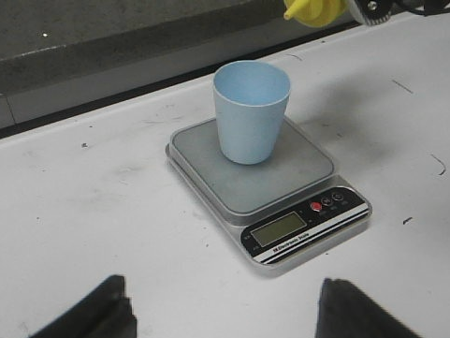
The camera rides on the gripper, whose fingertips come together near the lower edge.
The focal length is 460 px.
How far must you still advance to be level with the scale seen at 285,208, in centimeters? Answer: Approx. 32.9 cm.
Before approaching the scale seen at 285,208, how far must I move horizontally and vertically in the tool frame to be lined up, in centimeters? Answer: To line the gripper up with the scale seen at 285,208 in its own frame, it should move 5.9 cm to the right and 9.1 cm down.
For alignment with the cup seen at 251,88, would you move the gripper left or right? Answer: right
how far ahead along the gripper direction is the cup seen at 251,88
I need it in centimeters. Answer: 37.8 cm forward.
